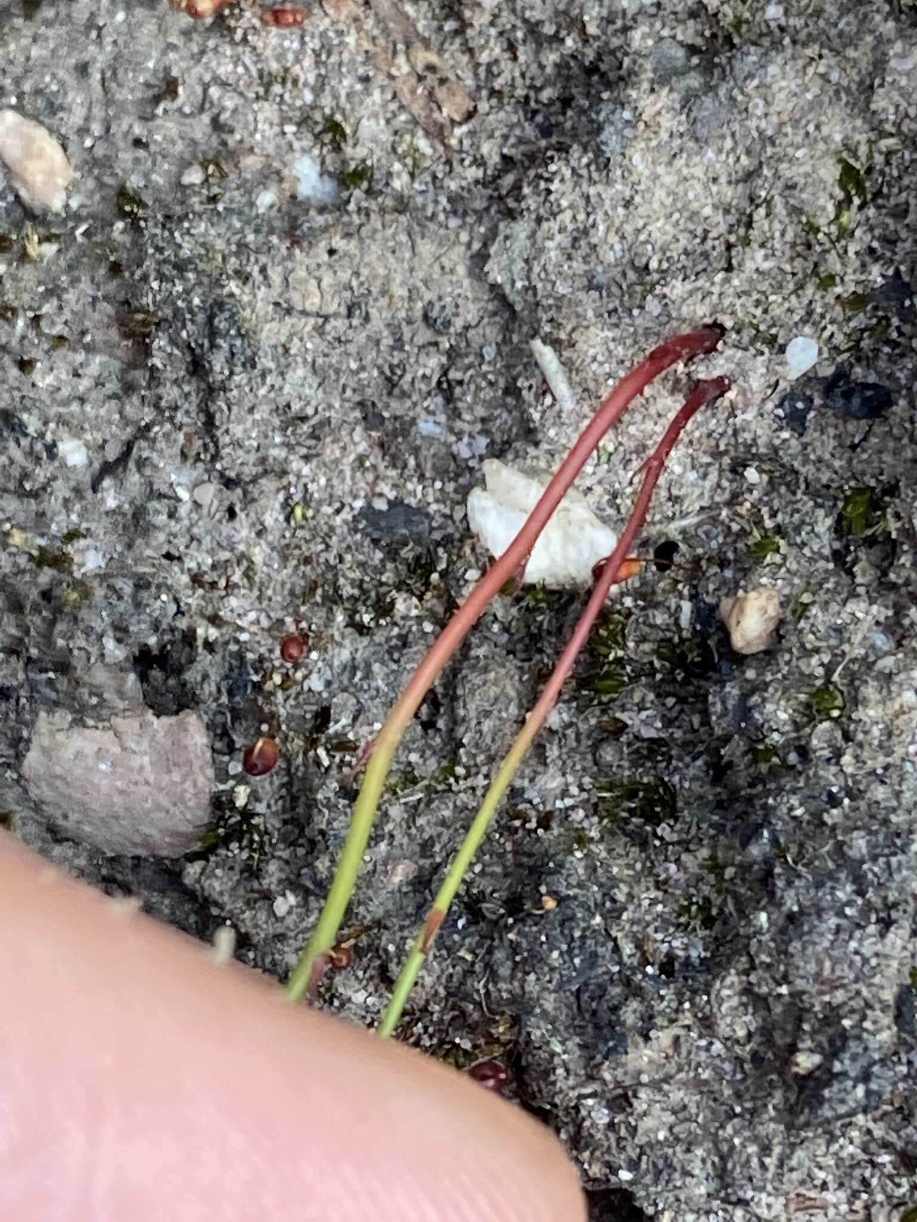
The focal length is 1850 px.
### how far the pale brown pebble at pixel (x=125, y=781) from the slender seedling shoot at pixel (x=457, y=632)
In millimetres, please. Number only.
17

### Roughly how far is the surface at (x=208, y=374) from the small dark pebble at pixel (x=855, y=396) in the actual scene? In millimetres, please. Number only.
24

### Estimate how far the surface at (x=249, y=1040) lies from the surface at (x=821, y=894) in the physical scene. In millimetres, please. Number only.
21

### Depth reading at the pale brown pebble at pixel (x=125, y=781)? In millimetres, please. Number only.
72

### If I'm looking through this camera, how far away is the small dark pebble at pixel (x=855, y=396)? In millimetres, please. Number only.
68

### What is the depth value of the slender seedling shoot at pixel (x=457, y=632)? In millimetres, please. Number only.
63

### I'd like the distance from the camera to the surface at (x=249, y=1040). In millimetres, please. Number only.
57

### How much distance separates the camera from the surface at (x=276, y=1028)? In millimetres, please. Number only.
58

